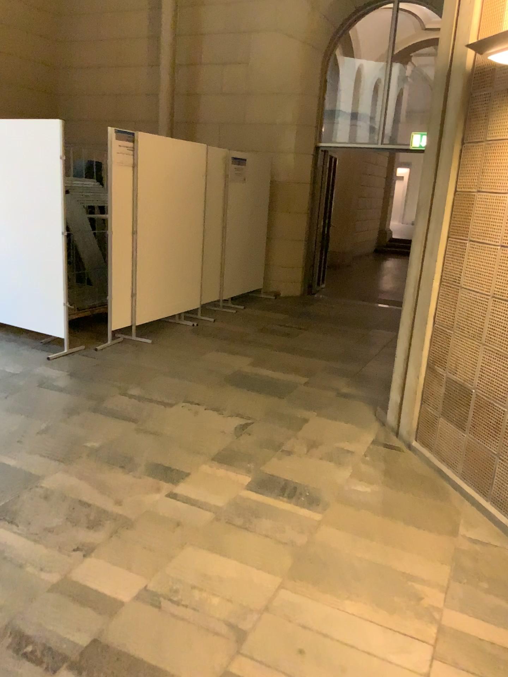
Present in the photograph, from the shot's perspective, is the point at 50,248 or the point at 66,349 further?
the point at 66,349

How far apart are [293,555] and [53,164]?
3.63 meters

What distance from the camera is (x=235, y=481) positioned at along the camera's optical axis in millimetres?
2980

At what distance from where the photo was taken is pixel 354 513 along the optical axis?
2771mm

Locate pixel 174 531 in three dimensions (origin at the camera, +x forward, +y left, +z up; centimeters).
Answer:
(252, 35, -90)

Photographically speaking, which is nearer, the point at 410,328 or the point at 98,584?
the point at 98,584

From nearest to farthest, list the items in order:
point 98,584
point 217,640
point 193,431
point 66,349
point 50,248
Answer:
point 217,640, point 98,584, point 193,431, point 50,248, point 66,349

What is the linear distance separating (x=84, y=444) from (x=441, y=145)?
2.67 meters

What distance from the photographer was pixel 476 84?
2924 millimetres

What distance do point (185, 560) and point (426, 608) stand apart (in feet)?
3.17

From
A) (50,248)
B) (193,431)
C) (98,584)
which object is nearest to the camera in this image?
(98,584)

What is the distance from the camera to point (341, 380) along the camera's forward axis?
4691mm

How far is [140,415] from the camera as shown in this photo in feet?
12.2

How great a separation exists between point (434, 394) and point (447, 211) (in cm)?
107

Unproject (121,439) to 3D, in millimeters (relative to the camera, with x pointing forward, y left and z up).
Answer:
(3361, 784, -645)

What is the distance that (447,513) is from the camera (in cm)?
283

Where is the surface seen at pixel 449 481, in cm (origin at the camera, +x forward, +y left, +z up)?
(311, -109, -83)

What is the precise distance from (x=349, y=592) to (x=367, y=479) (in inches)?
37.7

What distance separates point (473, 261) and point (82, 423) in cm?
250

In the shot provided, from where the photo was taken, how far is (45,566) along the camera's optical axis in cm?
221

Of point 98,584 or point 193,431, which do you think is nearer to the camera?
point 98,584

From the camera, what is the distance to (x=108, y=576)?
2.19 meters

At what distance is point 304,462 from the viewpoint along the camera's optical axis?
127 inches
